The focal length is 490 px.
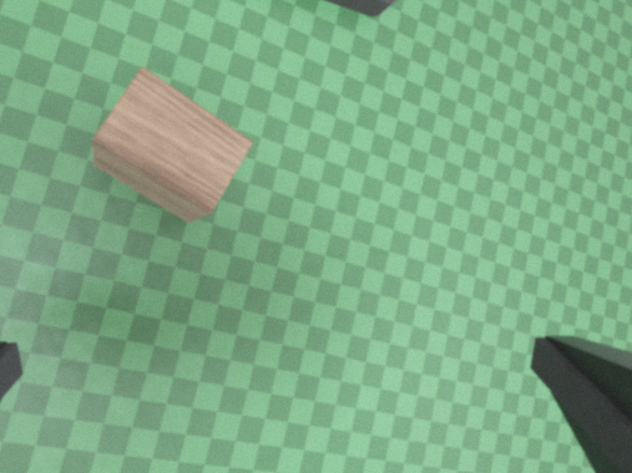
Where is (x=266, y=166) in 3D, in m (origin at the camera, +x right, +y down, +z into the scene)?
(-0.031, -0.044, 0.301)

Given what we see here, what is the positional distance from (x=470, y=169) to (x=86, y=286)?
27.1cm

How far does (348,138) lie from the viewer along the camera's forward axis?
326 mm

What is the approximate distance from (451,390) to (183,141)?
253 millimetres

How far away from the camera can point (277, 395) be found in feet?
0.973

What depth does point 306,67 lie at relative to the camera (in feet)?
1.035

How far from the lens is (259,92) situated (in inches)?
11.87

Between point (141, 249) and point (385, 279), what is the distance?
0.523 ft

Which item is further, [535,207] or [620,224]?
[620,224]

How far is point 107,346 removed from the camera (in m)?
0.258

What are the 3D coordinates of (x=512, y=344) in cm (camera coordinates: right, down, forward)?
(14.7, 8.1, 37.5)

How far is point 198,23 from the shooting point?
28.8 centimetres

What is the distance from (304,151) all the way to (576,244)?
9.59 inches

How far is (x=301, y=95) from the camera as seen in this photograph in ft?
1.027

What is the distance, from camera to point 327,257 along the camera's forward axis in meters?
0.315
